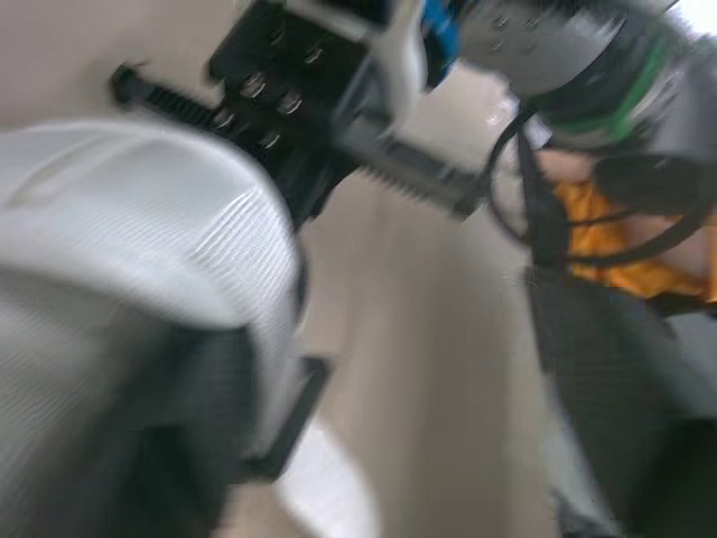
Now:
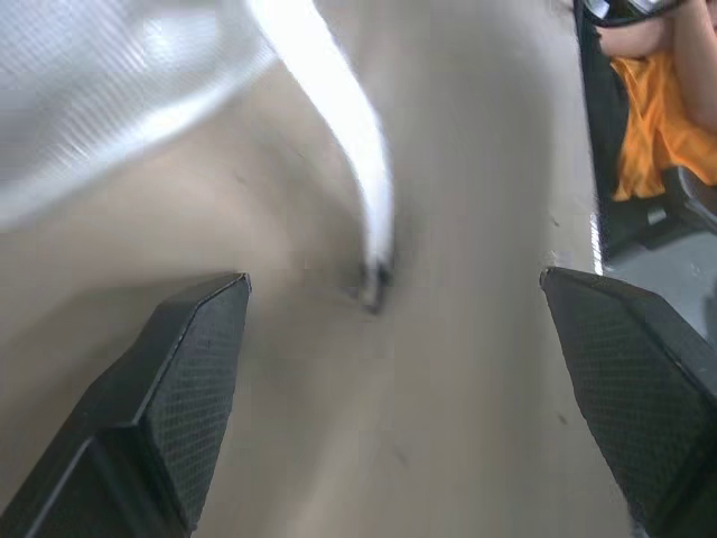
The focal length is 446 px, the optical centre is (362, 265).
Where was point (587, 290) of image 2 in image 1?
on the gripper
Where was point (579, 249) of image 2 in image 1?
[529, 493]
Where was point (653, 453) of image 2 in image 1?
on the gripper
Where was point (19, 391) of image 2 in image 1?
out of view
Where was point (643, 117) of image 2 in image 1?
[586, 237]
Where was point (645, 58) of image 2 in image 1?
[585, 186]
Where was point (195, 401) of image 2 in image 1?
on the gripper
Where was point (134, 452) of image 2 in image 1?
on the gripper
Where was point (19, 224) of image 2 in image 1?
out of view
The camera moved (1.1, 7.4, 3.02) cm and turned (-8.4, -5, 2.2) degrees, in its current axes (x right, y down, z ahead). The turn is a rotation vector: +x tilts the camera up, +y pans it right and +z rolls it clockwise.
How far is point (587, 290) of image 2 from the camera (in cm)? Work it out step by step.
In image 1: it moves with the camera, so can't triangulate
Depth by eye ≈ 8.5 cm
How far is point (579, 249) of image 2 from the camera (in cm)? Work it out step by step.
In image 1: (529, 493)
Lens distortion: small
Without the rotation = (529, 493) rotated by (8.4, 5, -2.2) degrees = (571, 415)
Shift in y = 415 - 249 = 166 px
Pixels from centre = 415 - 265 = 150 px
Depth = (focal length × move down - pixels from centre × move ahead) / shift = (446 × 7.4 - 150 × 3.02) / 166 = (3300.4 - 453) / 166 = 2847.4 / 166 = 17.2 cm
